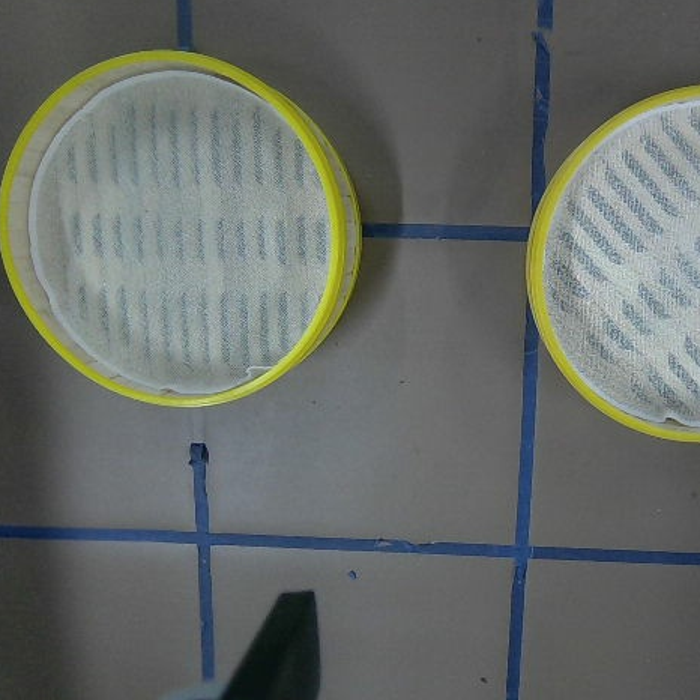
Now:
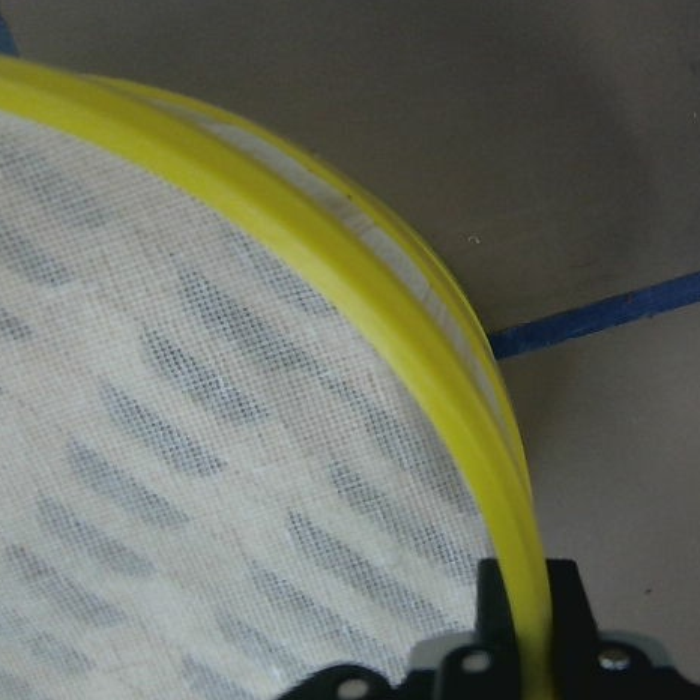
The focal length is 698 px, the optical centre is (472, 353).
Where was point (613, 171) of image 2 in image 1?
[439, 166]
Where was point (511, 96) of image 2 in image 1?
[403, 117]
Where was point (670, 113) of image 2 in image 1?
[470, 148]
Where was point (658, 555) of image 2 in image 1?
[412, 362]
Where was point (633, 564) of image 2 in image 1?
[398, 363]
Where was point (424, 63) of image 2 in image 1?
[369, 90]
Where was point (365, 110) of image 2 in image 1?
[337, 102]
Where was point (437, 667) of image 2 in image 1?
on the gripper
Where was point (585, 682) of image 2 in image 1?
on the gripper
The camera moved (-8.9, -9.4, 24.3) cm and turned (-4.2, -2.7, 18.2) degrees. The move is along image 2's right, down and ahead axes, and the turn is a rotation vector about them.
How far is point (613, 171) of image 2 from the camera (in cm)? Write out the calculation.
Match in image 1: (439, 166)
Lens distortion: small
Corrected for the turn = (439, 166) rotated by (4.2, 2.7, -18.2) degrees = (405, 127)
Disparity in x = 405 - 613 = -208 px
Pixels from centre = 405 - 472 = -67 px
Depth = (focal length · move right - pixels from centre · move ahead) / disparity = (698 · (-8.9) - (-67) · 24.3) / (-208) = (-6212.2 - (-1628.1)) / (-208) = -4584.1 / (-208) = 22.0 cm
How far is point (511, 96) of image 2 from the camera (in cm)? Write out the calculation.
Match in image 1: (403, 117)
Lens distortion: small
Corrected for the turn = (403, 117) rotated by (4.2, 2.7, -18.2) degrees = (354, 90)
Disparity in x = 354 - 511 = -157 px
Pixels from centre = 354 - 472 = -118 px
Depth = (focal length · move right - pixels from centre · move ahead) / disparity = (698 · (-8.9) - (-118) · 24.3) / (-157) = (-6212.2 - (-2867.4)) / (-157) = -3344.8 / (-157) = 21.3 cm
